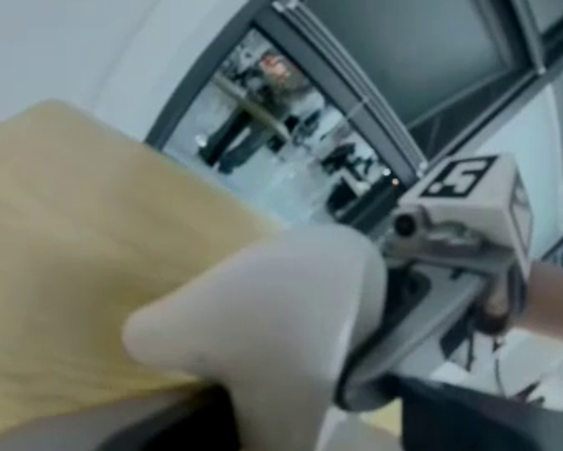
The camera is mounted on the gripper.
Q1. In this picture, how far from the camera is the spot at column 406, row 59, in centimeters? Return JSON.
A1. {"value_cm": 92.5}

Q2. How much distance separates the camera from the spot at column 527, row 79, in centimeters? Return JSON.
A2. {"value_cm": 71.8}

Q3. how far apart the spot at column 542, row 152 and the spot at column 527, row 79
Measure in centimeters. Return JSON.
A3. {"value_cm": 57.1}

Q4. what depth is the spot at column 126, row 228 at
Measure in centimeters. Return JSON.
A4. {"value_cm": 20.7}

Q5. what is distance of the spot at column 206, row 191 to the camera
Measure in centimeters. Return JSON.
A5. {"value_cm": 34.7}

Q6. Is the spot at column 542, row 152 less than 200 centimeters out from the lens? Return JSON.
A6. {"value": true}

